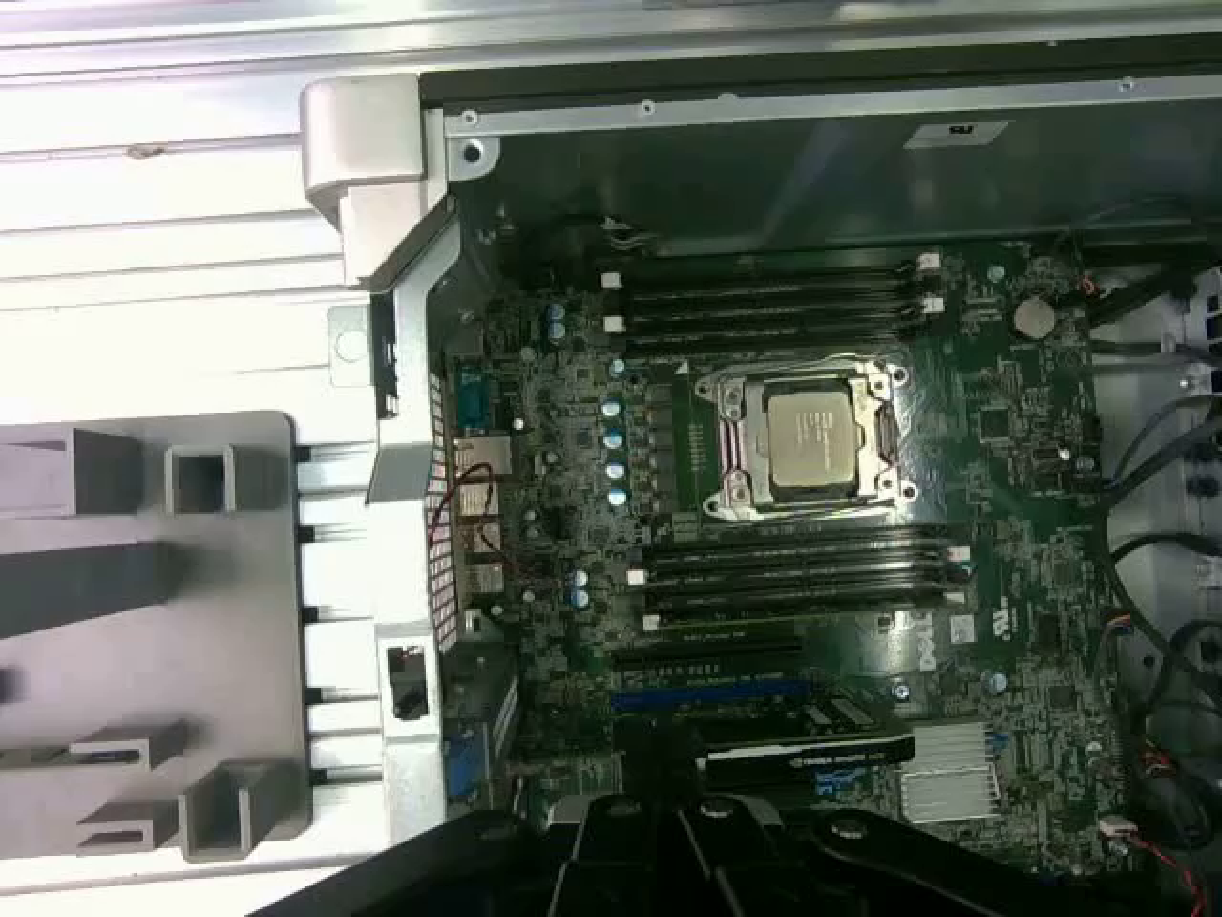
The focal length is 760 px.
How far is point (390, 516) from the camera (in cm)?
20.5
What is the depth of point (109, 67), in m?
0.378
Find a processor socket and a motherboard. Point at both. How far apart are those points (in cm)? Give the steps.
Processor socket: pixel (808, 430), depth ≈ 35.3 cm
Motherboard: pixel (778, 505), depth ≈ 35.5 cm
Offset in the image plane ≈ 3.7 cm
Depth offset = 35.5 − 35.3 = 0.2 cm
Distance = √(offset in the image plane² + depth offset²) = √(3.7² + 0.2²) = 3.7 cm
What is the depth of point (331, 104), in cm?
21.0
